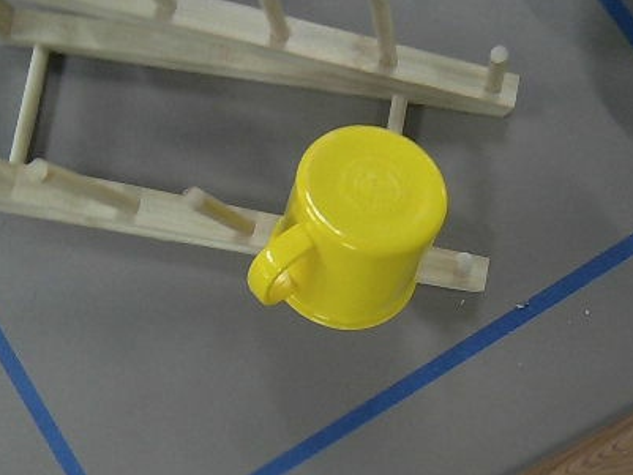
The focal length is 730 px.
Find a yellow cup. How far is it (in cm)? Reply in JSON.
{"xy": [359, 224], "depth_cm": 29.7}
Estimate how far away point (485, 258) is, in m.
0.389
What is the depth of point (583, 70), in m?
0.408
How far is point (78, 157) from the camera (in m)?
0.428
